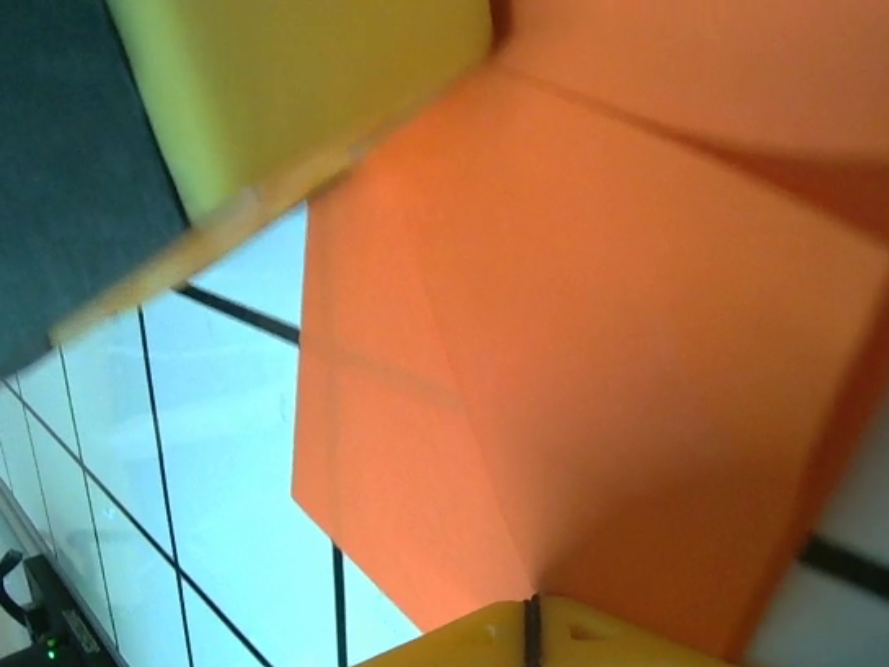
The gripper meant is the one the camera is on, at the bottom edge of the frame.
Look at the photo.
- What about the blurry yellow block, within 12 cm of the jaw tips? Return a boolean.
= True
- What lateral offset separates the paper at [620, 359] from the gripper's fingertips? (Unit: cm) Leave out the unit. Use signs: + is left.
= -1.0
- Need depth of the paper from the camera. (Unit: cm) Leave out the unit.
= 7.6
